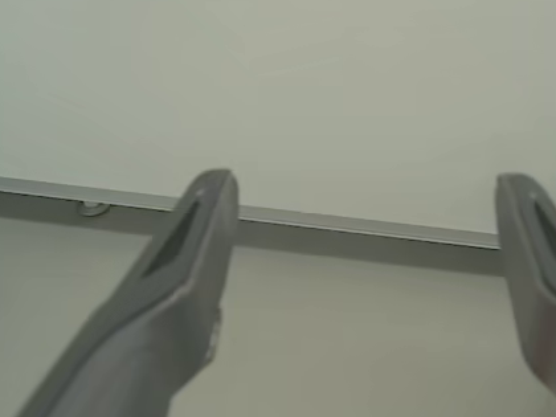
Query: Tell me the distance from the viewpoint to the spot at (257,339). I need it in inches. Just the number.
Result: 26.5
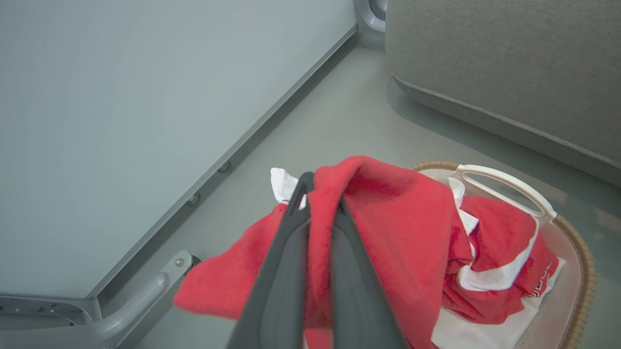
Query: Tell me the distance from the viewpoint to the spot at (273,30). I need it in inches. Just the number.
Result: 19.8
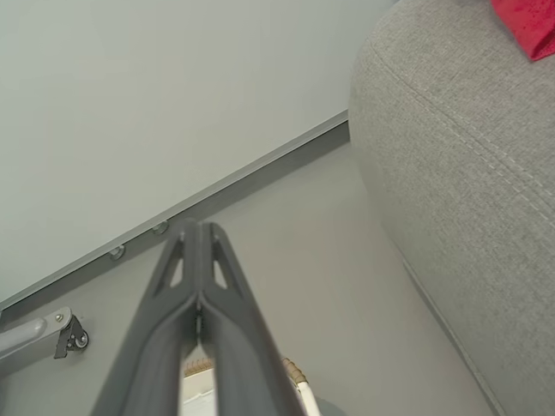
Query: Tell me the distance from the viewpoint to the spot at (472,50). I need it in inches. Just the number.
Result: 11.3
